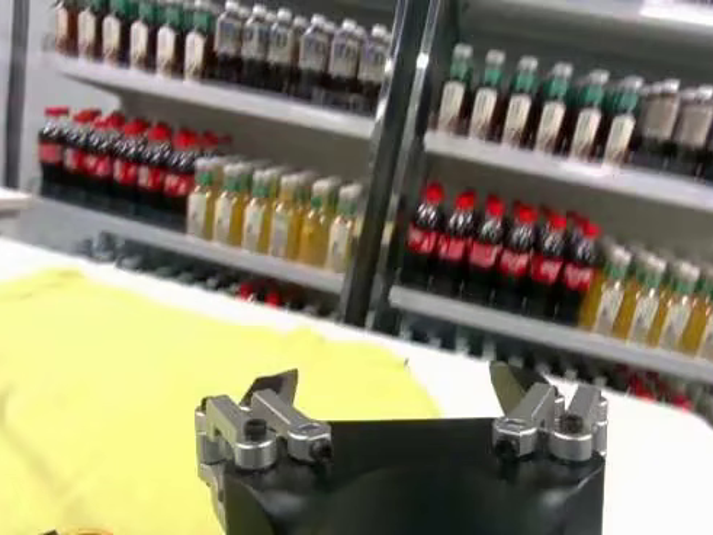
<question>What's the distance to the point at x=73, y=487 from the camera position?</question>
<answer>0.267 m</answer>
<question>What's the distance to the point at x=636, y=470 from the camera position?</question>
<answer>0.341 m</answer>
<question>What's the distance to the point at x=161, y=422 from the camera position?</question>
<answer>0.324 m</answer>
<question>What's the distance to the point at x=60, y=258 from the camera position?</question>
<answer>0.554 m</answer>
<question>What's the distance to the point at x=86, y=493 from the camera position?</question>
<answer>0.264 m</answer>
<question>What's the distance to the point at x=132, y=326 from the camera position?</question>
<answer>0.436 m</answer>
